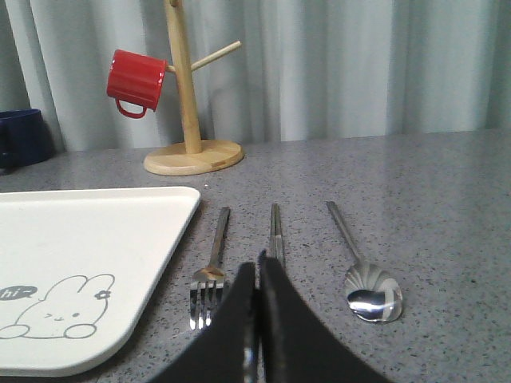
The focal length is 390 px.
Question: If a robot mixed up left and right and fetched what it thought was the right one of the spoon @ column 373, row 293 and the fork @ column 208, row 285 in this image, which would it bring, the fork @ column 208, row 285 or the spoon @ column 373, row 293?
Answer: the fork

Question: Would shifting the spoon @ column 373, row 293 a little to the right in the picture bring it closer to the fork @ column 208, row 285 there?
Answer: no

